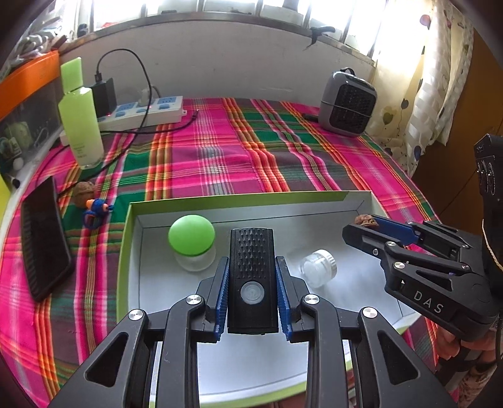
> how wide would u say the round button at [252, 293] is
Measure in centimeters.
I'd estimate 1.3 centimeters.
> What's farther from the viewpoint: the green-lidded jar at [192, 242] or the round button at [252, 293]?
It would be the green-lidded jar.
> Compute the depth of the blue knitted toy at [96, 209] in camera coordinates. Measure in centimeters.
Looks like 14.2 centimeters.
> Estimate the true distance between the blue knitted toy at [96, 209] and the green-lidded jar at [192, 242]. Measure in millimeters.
It comes to 112 millimeters.
